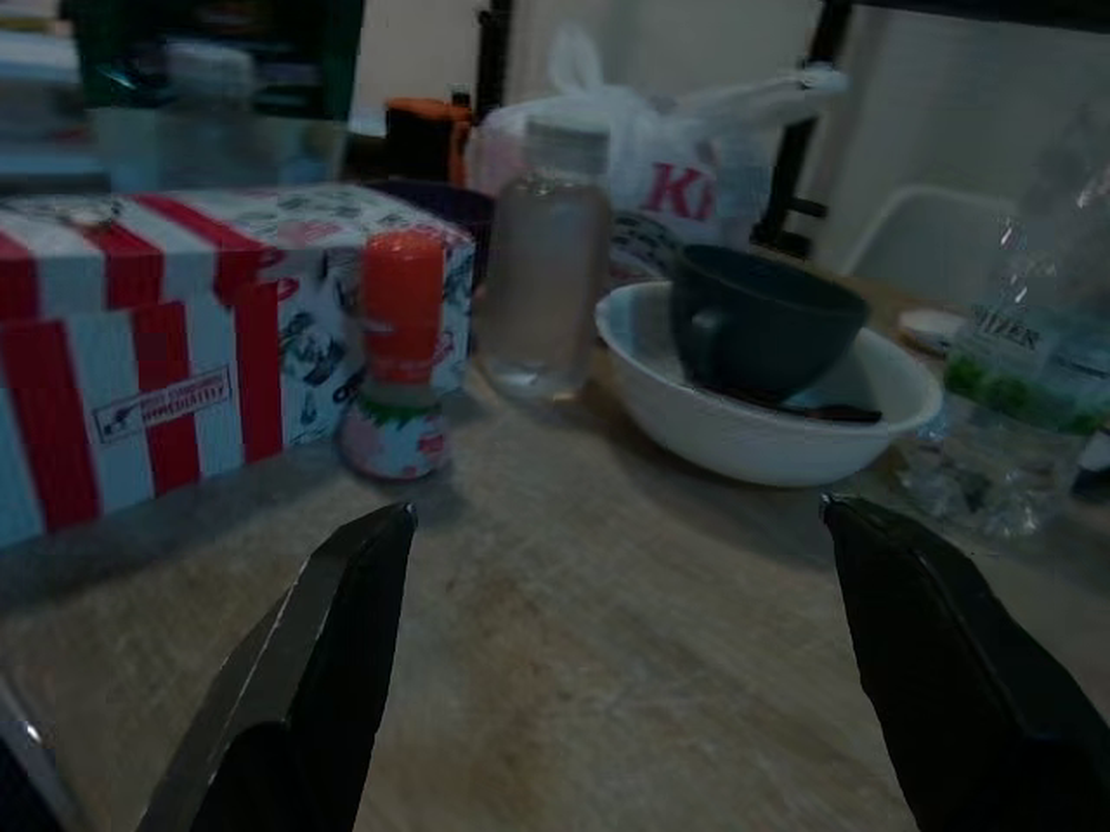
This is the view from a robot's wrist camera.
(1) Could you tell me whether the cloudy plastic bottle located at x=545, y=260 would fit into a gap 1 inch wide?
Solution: Nope.
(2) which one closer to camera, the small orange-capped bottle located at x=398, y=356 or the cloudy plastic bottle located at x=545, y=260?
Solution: The small orange-capped bottle.
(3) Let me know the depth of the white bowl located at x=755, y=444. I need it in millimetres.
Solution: 331 millimetres.
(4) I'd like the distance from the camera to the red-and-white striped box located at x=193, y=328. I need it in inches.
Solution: 11.0 inches.
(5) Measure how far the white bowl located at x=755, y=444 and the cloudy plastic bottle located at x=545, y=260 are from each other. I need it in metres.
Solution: 0.144 metres.
